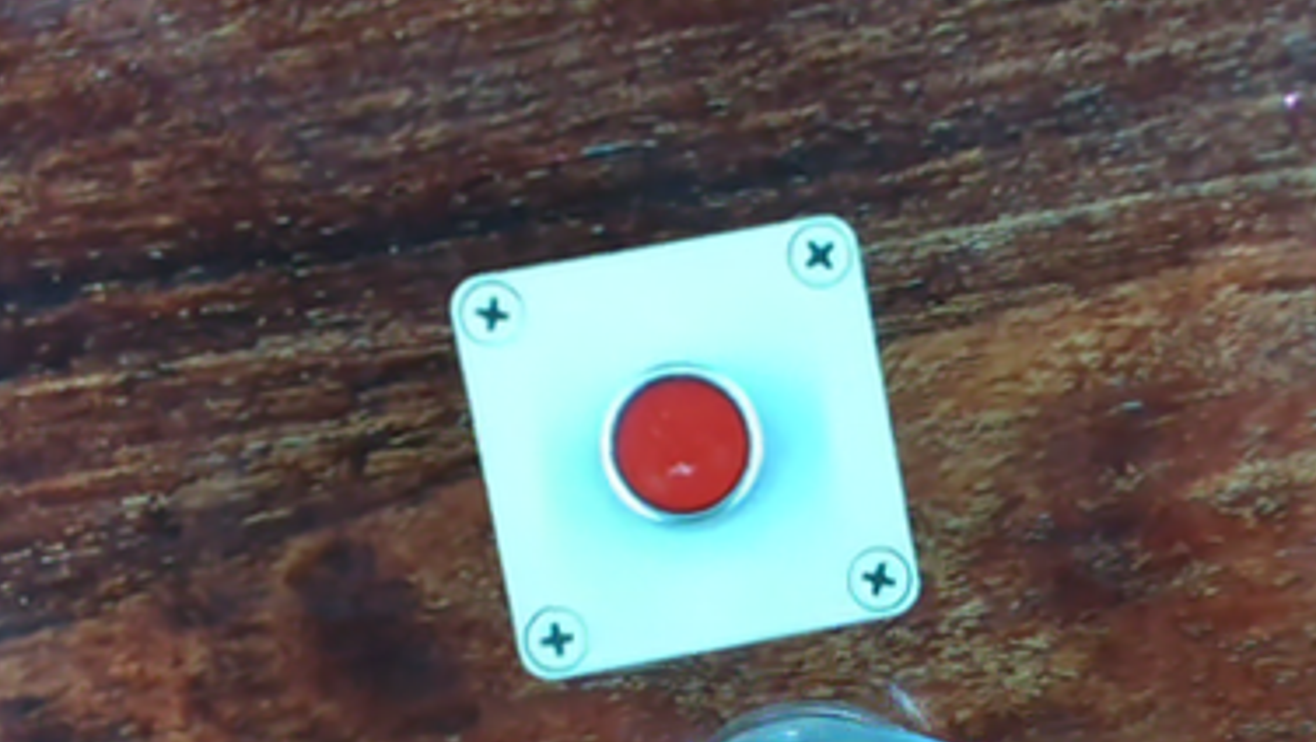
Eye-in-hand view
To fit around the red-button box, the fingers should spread 24 millimeters.
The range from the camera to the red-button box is 274 millimeters.
